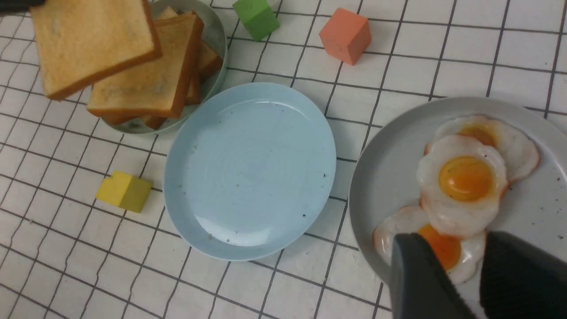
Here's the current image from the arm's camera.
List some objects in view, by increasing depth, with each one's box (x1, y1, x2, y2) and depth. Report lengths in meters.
large gray plate: [349, 97, 567, 301], 0.323 m
fried egg: [372, 206, 486, 284], 0.325 m
fried egg: [417, 135, 508, 238], 0.329 m
fried egg: [424, 116, 540, 183], 0.333 m
orange-red cube: [319, 8, 372, 65], 0.396 m
light blue plate: [163, 83, 336, 261], 0.420 m
yellow cube: [96, 171, 152, 213], 0.427 m
large gray plate: [105, 0, 229, 135], 0.494 m

